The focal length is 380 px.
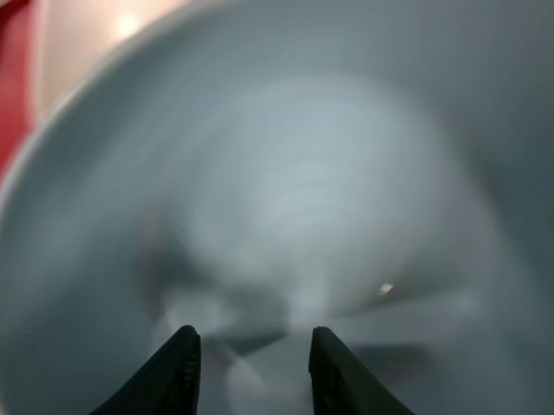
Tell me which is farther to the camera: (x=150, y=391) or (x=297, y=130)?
(x=297, y=130)

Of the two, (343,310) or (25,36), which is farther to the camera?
(343,310)

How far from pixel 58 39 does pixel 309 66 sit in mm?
59

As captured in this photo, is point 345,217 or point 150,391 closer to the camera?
point 150,391

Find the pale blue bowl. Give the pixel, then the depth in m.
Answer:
(351, 173), 0.102 m

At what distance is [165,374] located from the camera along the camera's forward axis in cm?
6.6

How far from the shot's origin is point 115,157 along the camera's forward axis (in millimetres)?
91

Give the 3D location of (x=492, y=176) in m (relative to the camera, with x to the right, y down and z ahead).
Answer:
(0.057, -0.008, 0.103)

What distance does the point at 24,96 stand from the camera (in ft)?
0.288

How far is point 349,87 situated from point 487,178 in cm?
4.6

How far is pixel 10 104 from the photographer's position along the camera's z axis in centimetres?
8.9

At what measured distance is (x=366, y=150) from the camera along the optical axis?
100mm

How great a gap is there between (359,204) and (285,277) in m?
0.029

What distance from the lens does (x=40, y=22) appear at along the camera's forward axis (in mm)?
81

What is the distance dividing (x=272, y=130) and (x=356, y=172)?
0.025 metres

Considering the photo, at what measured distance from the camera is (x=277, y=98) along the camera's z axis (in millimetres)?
93

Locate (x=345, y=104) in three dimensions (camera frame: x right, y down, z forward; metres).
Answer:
(0.017, -0.026, 0.096)

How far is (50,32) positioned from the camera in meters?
0.082
